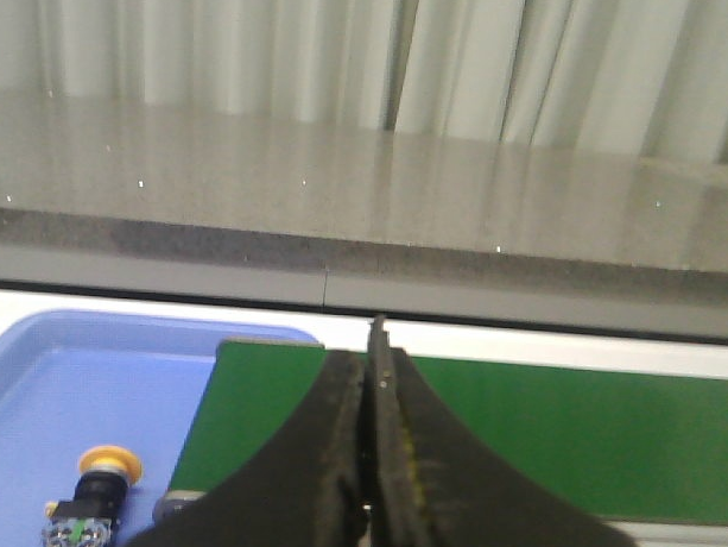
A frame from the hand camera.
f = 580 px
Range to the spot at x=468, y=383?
Approx. 43.6 centimeters
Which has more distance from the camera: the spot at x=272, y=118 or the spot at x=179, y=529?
The spot at x=272, y=118
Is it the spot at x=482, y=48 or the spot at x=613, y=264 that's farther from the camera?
The spot at x=482, y=48
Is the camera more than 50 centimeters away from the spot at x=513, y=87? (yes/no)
Yes
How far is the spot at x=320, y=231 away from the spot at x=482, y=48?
Approx. 71.3 centimeters
